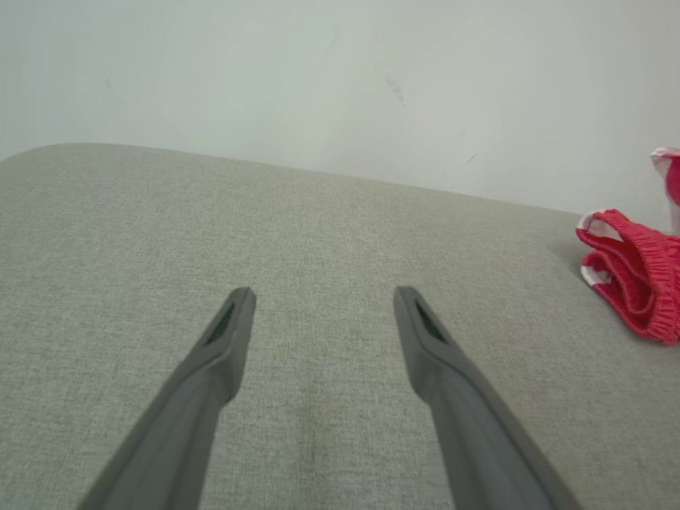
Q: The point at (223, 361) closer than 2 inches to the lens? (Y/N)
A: N
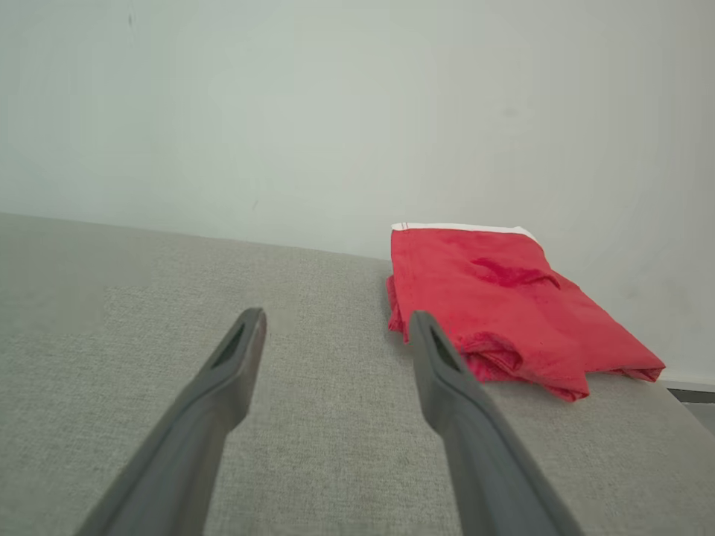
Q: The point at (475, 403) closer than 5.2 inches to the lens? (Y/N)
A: Y
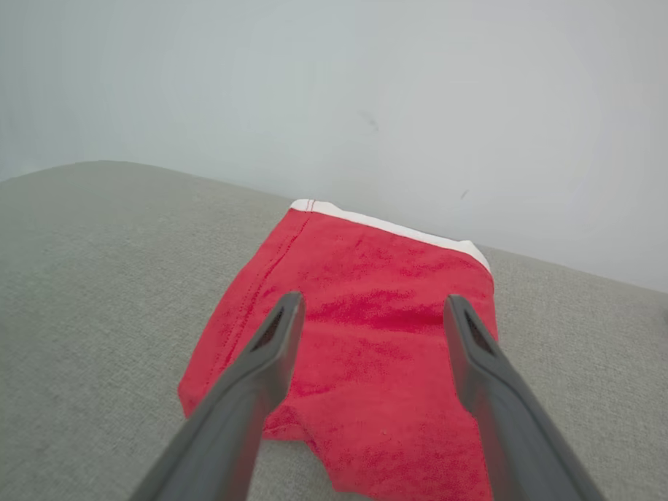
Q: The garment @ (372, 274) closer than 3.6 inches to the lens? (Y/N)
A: N
